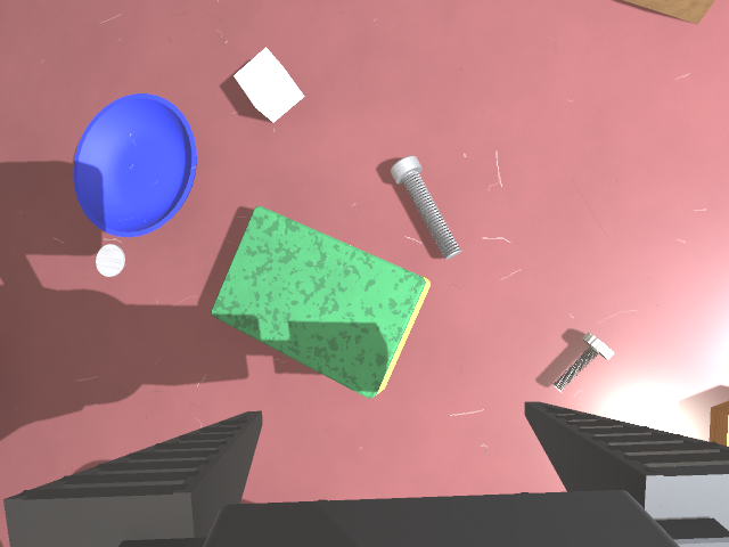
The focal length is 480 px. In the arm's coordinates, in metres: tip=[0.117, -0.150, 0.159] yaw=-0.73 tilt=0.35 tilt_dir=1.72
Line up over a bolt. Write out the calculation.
Bolt: at (583, 359)
Spot straight below the gripper: (433, 369)
Gap right in the image ≈ 0.071 m
Gap up in the image ≈ 0.006 m
Image right, in the arm's axes = (cos(yaw), sin(yaw)) = (cos(-0.73), sin(-0.73)) = (0.745, -0.667)
Image up, in the arm's axes = (-sin(yaw), cos(yaw)) = (0.667, 0.745)
Move = gap right · image right + gap up · image up = 0.071 · (0.745, -0.667) + 0.006 · (0.667, 0.745) = (0.057, -0.043) m
Target = tip + move = (0.117, -0.150) + (0.057, -0.043) = (0.174, -0.193) m
Distance to move = √(0.057² + (-0.043)²) = 0.071 m
Lined up to begin with (within 0.02 m)? 0.071 ≥ 0.02, so no
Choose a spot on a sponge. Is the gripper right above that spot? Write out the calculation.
Sponge: at (320, 301)
Spot straight below the gripper: (433, 369)
Gap right in the image ≈ -0.052 m
Gap up in the image ≈ 0.038 m
Image right, in the arm's axes = (cos(yaw), sin(yaw)) = (cos(-0.73), sin(-0.73)) = (0.745, -0.667)
Image up, in the arm's axes = (-sin(yaw), cos(yaw)) = (0.667, 0.745)
Move = gap right · image right + gap up · image up = -0.052 · (0.745, -0.667) + 0.038 · (0.667, 0.745) = (-0.013, 0.063) m
Target = tip + move = (0.117, -0.150) + (-0.013, 0.063) = (0.104, -0.087) m
Distance to move = √((-0.013)² + 0.063²) = 0.064 m
Lined up (within 0.02 m)? 0.064 ≥ 0.02, so no
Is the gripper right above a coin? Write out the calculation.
Coin: at (109, 260)
Spot straight below the gripper: (433, 369)
Gap right in the image ≈ -0.202 m
Gap up in the image ≈ 0.070 m
Image right, in the arm's axes = (cos(yaw), sin(yaw)) = (cos(-0.73), sin(-0.73)) = (0.745, -0.667)
Image up, in the arm's axes = (-sin(yaw), cos(yaw)) = (0.667, 0.745)
Move = gap right · image right + gap up · image up = -0.202 · (0.745, -0.667) + 0.070 · (0.667, 0.745) = (-0.104, 0.187) m
Target = tip + move = (0.117, -0.150) + (-0.104, 0.187) = (0.013, 0.037) m
Distance to move = √((-0.104)² + 0.187²) = 0.214 m
Lined up (within 0.02 m)? 0.214 ≥ 0.02, so no
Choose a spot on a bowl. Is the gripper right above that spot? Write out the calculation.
Bowl: at (134, 165)
Spot straight below the gripper: (433, 369)
Gap right in the image ≈ -0.182 m
Gap up in the image ≈ 0.128 m
Image right, in the arm's axes = (cos(yaw), sin(yaw)) = (cos(-0.73), sin(-0.73)) = (0.745, -0.667)
Image up, in the arm's axes = (-sin(yaw), cos(yaw)) = (0.667, 0.745)
Move = gap right · image right + gap up · image up = -0.182 · (0.745, -0.667) + 0.128 · (0.667, 0.745) = (-0.050, 0.217) m
Target = tip + move = (0.117, -0.150) + (-0.050, 0.217) = (0.067, 0.067) m
Distance to move = √((-0.050)² + 0.217²) = 0.223 m
Lined up (within 0.02 m)? 0.223 ≥ 0.02, so no
